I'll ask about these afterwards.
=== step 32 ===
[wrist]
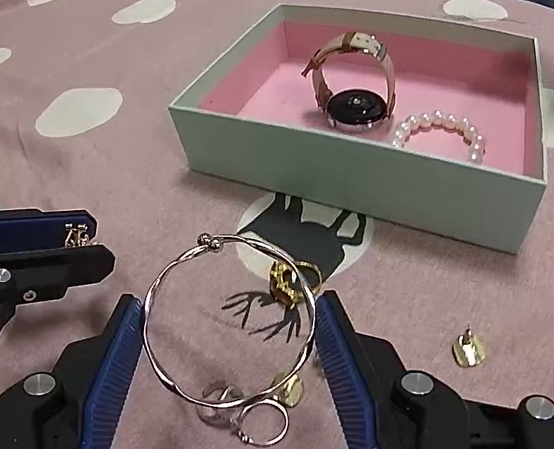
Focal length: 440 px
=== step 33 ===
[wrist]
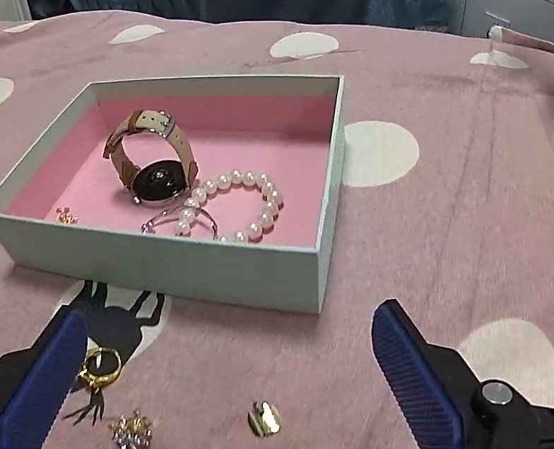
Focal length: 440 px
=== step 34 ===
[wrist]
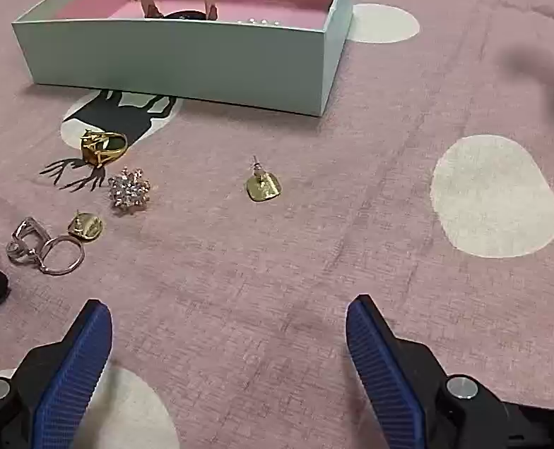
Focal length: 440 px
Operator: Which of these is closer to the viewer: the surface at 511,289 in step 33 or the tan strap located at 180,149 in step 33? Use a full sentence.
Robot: It looks like the surface at 511,289 in step 33 is nearer.
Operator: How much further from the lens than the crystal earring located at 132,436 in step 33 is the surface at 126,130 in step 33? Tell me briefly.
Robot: Depth difference is 8.0 cm.
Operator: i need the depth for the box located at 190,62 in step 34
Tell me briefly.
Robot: 20.9 cm.
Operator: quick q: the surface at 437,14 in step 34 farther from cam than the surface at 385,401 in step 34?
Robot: Yep.
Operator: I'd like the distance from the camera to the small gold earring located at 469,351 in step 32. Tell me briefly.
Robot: About 16.4 cm from the camera.
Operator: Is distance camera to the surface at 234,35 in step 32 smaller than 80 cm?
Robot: Yep.
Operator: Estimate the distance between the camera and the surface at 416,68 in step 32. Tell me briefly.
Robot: Depth: 29.5 cm.
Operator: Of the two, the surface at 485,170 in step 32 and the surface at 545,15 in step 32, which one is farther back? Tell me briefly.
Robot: The surface at 545,15 in step 32 is more distant.
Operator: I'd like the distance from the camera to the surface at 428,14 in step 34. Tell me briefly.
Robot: Around 29.9 cm.
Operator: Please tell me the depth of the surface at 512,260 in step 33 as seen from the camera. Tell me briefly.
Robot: It's about 20.9 cm away.
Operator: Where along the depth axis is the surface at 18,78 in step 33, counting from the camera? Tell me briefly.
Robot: Somewhere near 40.2 cm.
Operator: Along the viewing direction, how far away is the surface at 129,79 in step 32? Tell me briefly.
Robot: It's about 32.0 cm away.
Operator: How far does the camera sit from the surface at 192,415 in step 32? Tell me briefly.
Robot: It's about 15.9 cm away.
